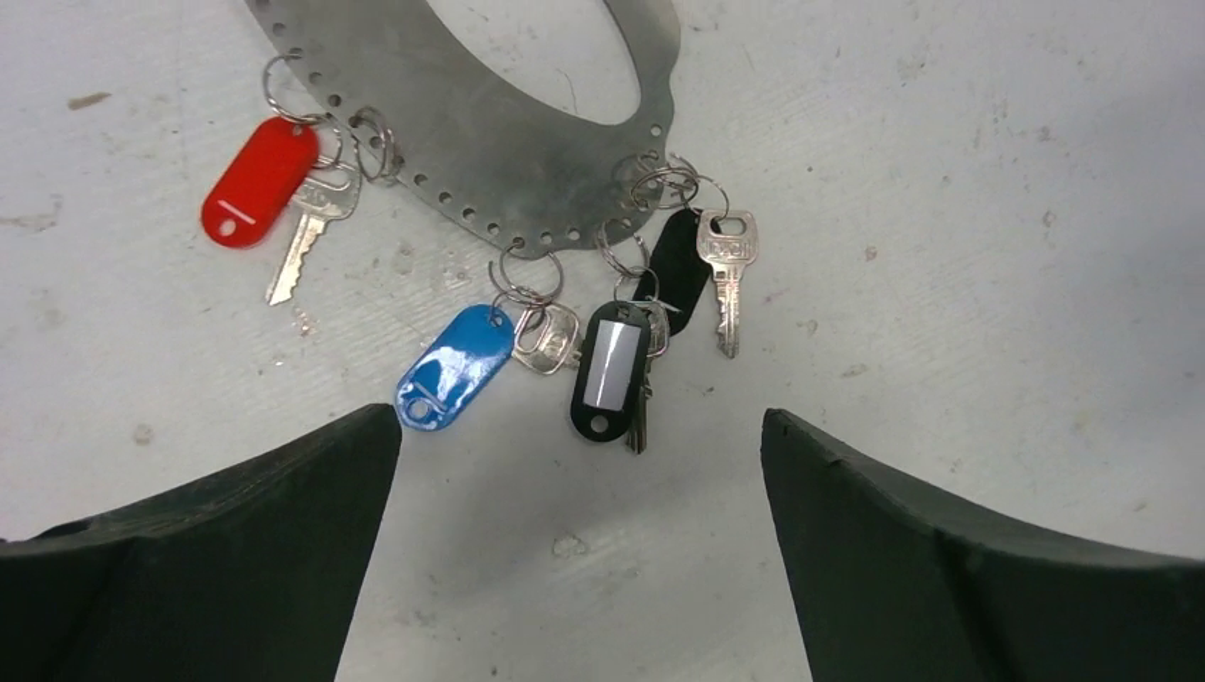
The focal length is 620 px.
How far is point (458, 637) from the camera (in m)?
0.206
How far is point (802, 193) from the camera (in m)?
0.228
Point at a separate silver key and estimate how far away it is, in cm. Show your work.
Location: (725, 249)
Opposite edges: (727, 212), (727, 355)
Span in the image = 355 - 212 = 143 px
Physical span ~ 5.2 cm
Distance from the camera = focal length * physical span / span in the image = 620 * 5.2 / 143 = 22.5 cm
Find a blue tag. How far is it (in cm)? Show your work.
Location: (466, 355)
Opposite edges: (430, 348), (479, 391)
Span in the image = sqrt((479 - 430)**2 + (391 - 348)**2) = 65 px
Physical span ~ 2.2 cm
Distance from the camera = focal length * physical span / span in the image = 620 * 2.2 / 65 = 21.0 cm
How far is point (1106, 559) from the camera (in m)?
0.058
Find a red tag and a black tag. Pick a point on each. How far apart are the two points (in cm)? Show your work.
Red tag: pixel (245, 205), depth ~ 19.9 cm
Black tag: pixel (684, 270), depth ~ 21.9 cm
Offset in the image plane ~ 14.7 cm
Depth offset = 21.9 - 19.9 = 2.0 cm
Total distance = sqrt(offset in the image plane**2 + depth offset**2) = sqrt(14.7**2 + 2.0**2) = 14.8 cm
